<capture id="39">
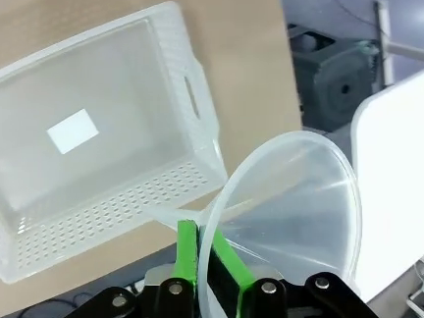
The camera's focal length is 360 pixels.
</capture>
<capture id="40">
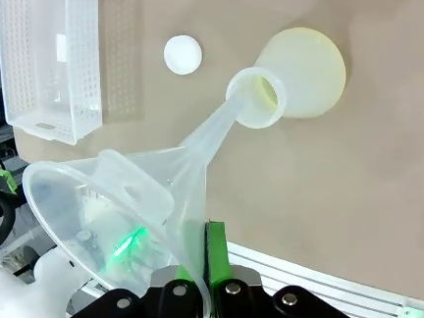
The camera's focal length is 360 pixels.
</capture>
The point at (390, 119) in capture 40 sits 14.7 inches from the camera.
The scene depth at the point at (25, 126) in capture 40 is 23.1 inches.
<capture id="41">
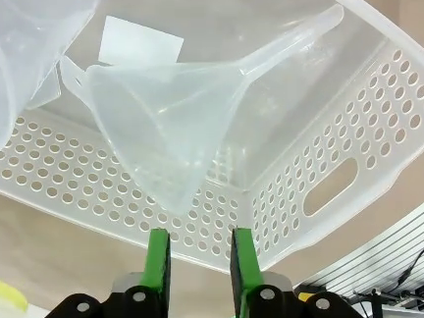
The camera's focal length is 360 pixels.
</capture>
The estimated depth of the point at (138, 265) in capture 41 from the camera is 17.4 inches.
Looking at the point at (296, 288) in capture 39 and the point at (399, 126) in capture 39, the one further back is the point at (399, 126) in capture 39.
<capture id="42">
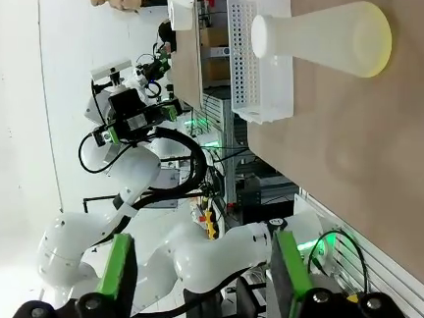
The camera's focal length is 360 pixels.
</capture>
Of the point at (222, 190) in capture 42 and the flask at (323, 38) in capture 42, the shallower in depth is the flask at (323, 38) in capture 42.
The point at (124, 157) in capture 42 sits 28.3 inches from the camera.
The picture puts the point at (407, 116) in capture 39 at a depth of 25.6 inches.
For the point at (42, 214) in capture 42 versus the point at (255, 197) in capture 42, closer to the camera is the point at (255, 197) in capture 42.
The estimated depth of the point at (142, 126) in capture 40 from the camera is 21.5 inches.
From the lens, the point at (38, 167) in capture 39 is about 15.1 inches away.
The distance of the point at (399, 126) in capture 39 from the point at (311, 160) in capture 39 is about 22.3 inches.
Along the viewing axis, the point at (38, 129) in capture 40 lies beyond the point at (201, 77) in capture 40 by 4.1 inches.
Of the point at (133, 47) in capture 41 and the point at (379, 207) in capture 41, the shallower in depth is the point at (133, 47) in capture 41.
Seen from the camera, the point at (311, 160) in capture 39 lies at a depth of 7.6 inches.
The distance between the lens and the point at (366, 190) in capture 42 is 19.3 inches.
